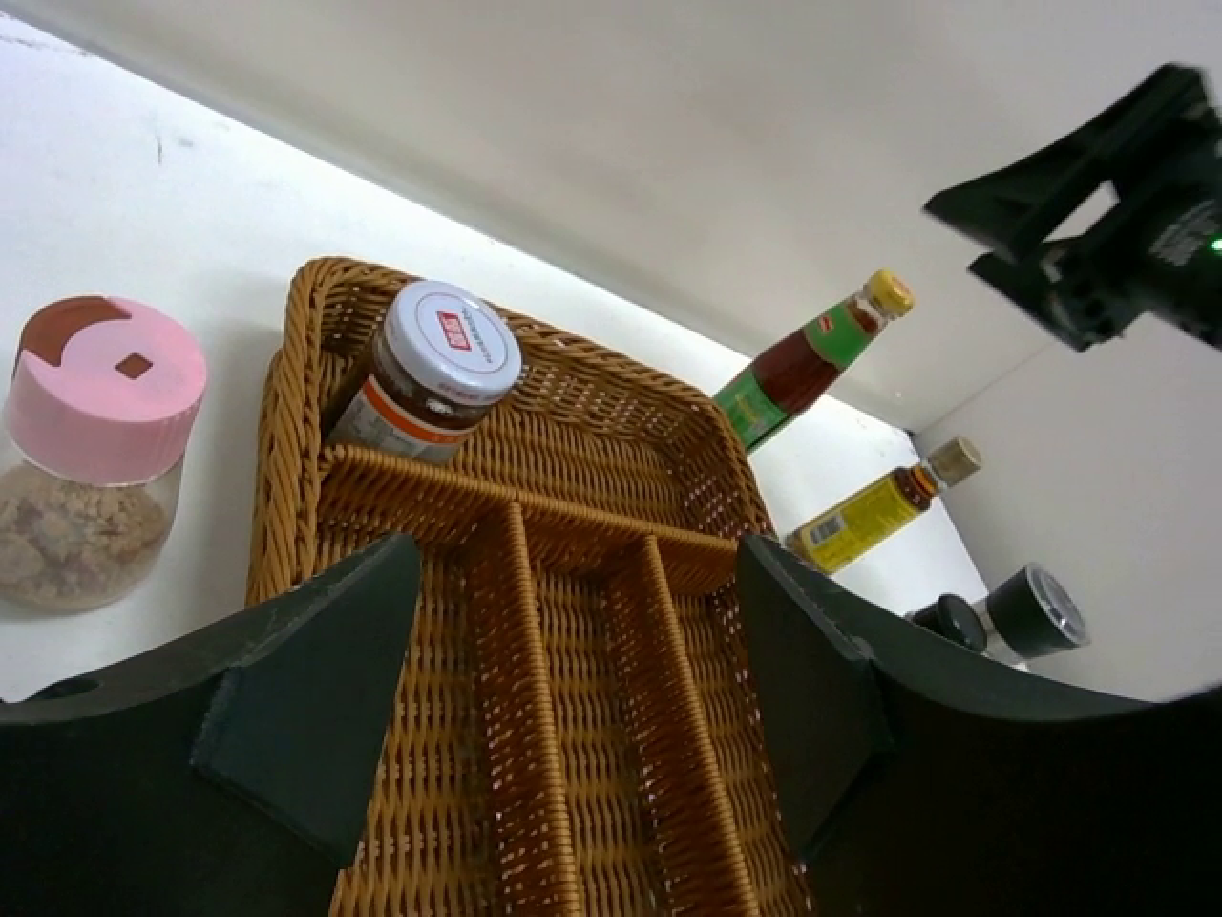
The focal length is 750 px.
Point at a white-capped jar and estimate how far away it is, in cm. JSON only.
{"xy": [443, 358], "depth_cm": 30.3}
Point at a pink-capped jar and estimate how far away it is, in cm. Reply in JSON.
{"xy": [107, 373], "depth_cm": 20.8}
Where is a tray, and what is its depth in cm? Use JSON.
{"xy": [558, 812], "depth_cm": 26.6}
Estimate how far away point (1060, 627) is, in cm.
48.6
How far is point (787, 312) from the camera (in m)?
0.749
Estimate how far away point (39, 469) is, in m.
0.215
